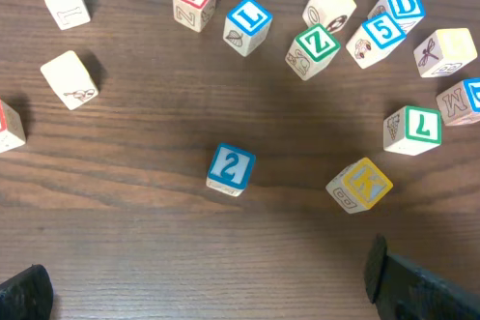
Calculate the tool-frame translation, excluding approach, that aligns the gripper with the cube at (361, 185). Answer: right 0.119 metres, down 0.036 metres
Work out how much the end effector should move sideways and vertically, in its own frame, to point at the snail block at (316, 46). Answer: right 0.095 metres, up 0.058 metres
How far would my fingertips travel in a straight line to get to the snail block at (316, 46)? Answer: approximately 0.241 metres
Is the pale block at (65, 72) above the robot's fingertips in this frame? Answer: yep
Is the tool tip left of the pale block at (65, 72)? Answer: nope
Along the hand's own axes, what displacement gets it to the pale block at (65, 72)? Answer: left 0.111 metres, up 0.041 metres, forward 0.187 metres
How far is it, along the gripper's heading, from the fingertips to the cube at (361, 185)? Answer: approximately 0.140 metres
